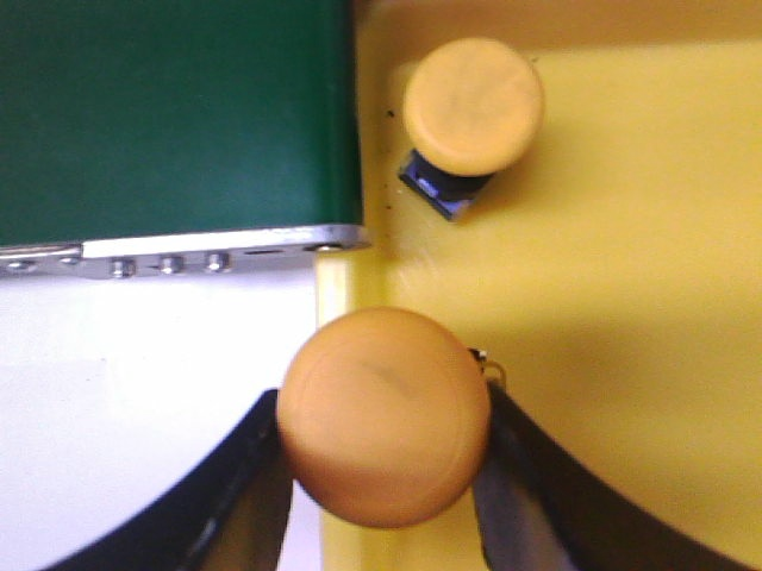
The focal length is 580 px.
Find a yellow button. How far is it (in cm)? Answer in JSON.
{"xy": [472, 112], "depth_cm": 16.0}
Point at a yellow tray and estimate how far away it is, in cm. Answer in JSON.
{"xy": [601, 268], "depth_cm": 22.8}
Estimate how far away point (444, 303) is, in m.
0.230
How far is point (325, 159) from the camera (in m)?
0.168
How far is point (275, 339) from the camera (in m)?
0.236
